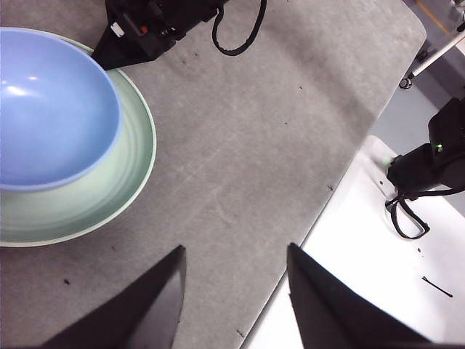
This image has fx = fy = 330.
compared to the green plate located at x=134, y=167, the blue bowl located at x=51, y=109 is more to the left in this shot.
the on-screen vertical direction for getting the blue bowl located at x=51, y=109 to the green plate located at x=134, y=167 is down
